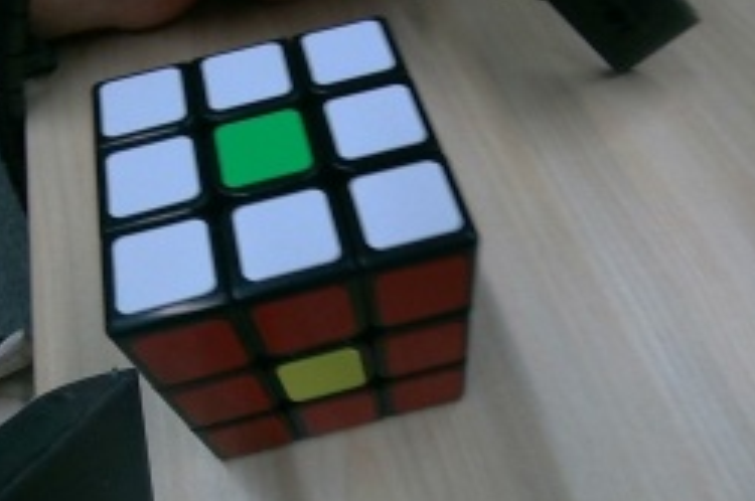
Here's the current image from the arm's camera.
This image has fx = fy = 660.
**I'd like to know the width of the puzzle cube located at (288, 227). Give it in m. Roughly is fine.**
Looks like 0.05 metres.

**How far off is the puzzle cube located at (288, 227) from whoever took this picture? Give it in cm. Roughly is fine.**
The camera is 10 centimetres from the puzzle cube located at (288, 227).

